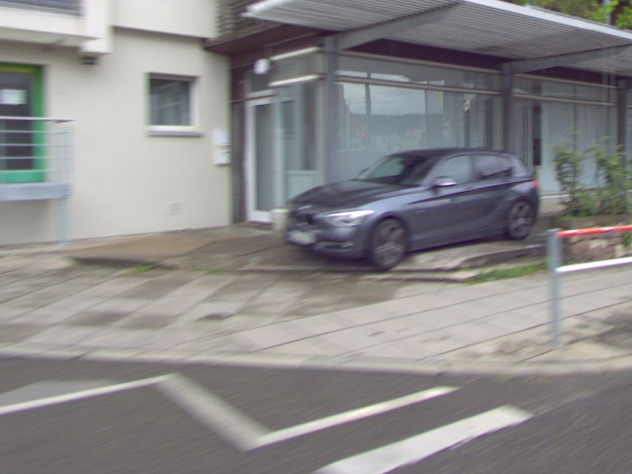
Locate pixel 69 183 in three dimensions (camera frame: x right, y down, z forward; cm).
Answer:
(-368, -80, 1024)

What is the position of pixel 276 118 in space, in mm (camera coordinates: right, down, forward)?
(-669, -1961, 11078)

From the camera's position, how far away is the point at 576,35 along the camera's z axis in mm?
9888

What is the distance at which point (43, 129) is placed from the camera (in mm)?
10961

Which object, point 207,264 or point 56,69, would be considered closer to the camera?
point 207,264

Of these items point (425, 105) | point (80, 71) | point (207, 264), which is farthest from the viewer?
point (425, 105)

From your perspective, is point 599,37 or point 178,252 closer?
point 178,252

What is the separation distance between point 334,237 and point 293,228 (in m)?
0.61

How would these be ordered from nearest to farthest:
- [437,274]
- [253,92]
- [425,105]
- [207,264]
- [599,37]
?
[437,274] → [207,264] → [599,37] → [425,105] → [253,92]

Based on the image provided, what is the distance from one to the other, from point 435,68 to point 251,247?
5.05 metres

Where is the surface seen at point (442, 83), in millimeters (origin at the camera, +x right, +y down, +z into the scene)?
(2403, -2780, 11851)

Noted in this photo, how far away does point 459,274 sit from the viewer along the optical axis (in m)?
7.79

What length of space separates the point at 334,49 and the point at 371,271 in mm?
3579

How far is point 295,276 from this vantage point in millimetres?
8115

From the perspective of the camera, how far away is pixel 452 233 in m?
8.73

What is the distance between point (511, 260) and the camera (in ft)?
28.3

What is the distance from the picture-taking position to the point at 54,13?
1030cm

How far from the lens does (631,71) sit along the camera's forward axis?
14122 mm

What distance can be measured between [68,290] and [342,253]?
3.09 metres

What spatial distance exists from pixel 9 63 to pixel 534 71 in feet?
32.0

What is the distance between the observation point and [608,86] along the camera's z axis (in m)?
15.1

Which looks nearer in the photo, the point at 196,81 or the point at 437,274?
the point at 437,274

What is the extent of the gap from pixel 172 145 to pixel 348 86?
3.46m
